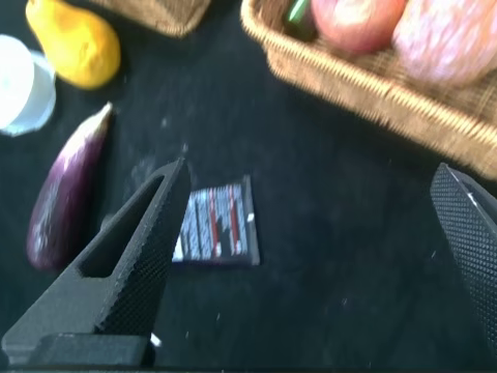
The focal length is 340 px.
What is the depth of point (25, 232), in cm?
36.8
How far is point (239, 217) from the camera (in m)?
0.29
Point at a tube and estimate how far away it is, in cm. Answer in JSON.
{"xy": [216, 223], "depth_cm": 28.8}
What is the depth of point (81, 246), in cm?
33.9
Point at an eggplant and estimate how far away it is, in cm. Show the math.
Pixel: (66, 201)
Opposite edges: (43, 269), (90, 116)
Size in the image = sqrt((90 - 43)**2 + (269 - 116)**2) = 160 px
Real size ~ 15.7 cm
Distance = focal length * real size / size in the image = 340 * 15.7 / 160 = 33.4 cm
